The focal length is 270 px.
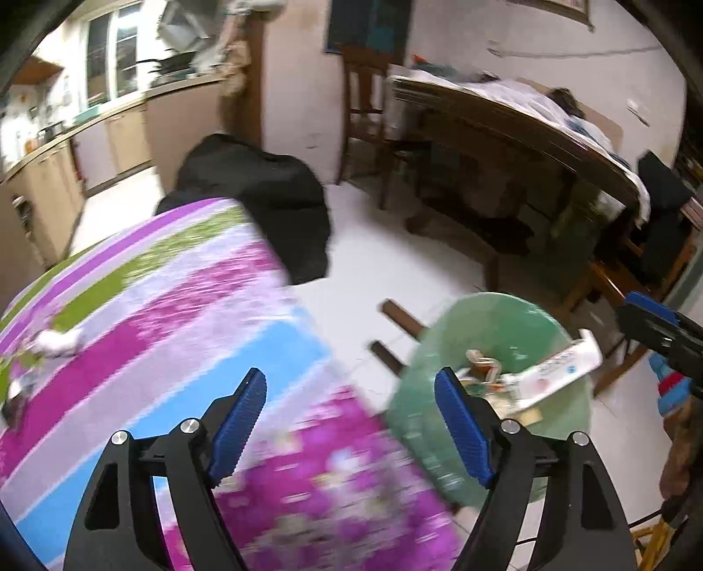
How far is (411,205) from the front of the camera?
1543 millimetres

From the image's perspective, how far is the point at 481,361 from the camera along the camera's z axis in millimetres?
379

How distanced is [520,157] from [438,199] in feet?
1.98

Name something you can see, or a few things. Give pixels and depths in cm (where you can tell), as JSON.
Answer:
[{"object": "striped floral cloth", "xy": [176, 330], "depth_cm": 21.9}, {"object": "crumpled white wad", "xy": [57, 341]}, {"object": "green bag", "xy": [505, 325], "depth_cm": 35.0}, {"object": "white medicine box", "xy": [558, 374], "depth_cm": 26.0}]

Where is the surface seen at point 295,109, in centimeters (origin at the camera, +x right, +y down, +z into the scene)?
(-29.6, -102.1, 116.8)

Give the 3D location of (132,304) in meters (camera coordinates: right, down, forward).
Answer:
(-0.247, 0.005, 0.231)

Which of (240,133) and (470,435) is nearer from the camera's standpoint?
(470,435)

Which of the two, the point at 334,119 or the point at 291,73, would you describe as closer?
the point at 291,73

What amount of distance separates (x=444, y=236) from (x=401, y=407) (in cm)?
124.0

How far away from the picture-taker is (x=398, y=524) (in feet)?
0.44

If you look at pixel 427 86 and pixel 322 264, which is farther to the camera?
pixel 322 264

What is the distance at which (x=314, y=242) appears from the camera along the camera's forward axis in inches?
44.43

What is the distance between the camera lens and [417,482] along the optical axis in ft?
0.51

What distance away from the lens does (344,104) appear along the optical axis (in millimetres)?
1296

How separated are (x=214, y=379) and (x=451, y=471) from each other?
22.6 cm

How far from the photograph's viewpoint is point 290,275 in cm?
100.3

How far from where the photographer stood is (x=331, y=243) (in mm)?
1207

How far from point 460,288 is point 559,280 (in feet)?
2.19
